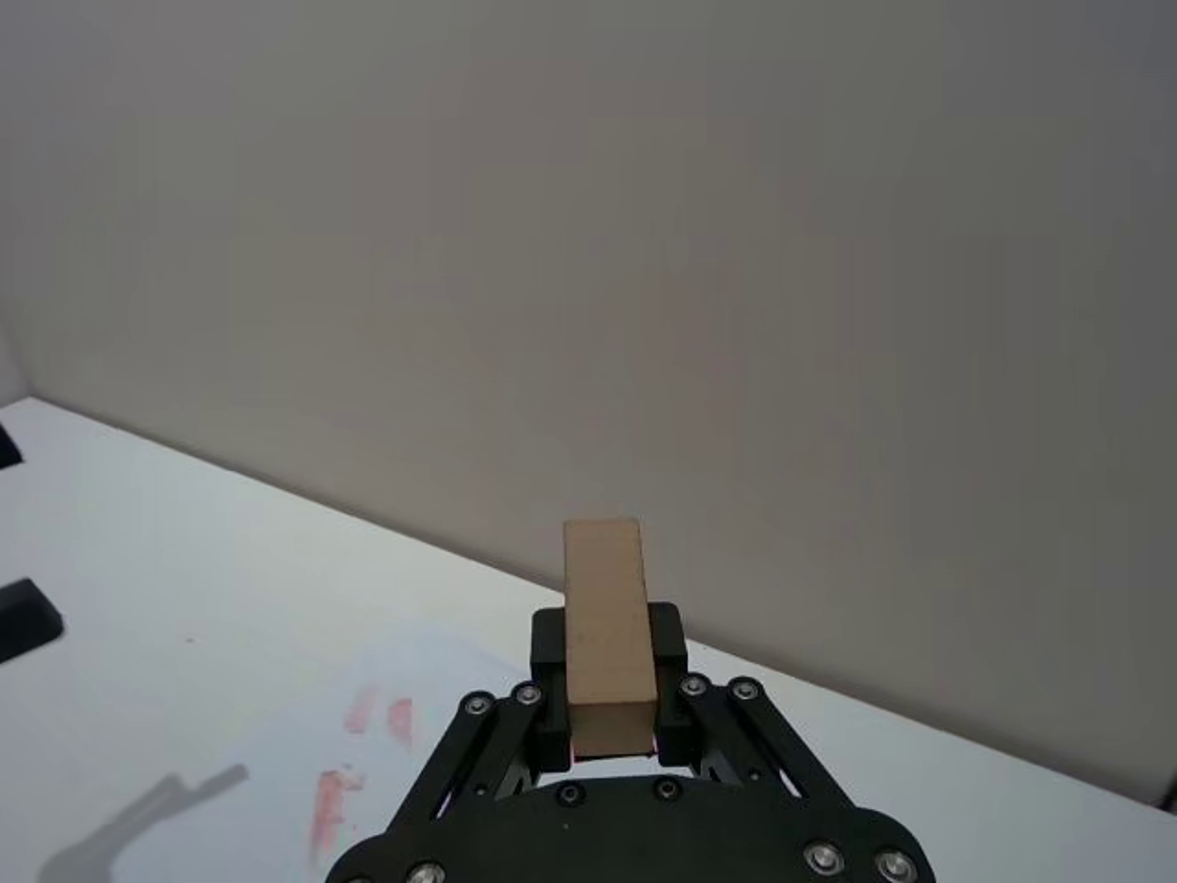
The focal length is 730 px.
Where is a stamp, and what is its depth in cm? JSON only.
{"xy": [605, 628], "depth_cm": 15.9}
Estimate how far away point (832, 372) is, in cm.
30.7
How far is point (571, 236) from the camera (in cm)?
33.9
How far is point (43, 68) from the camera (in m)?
0.481
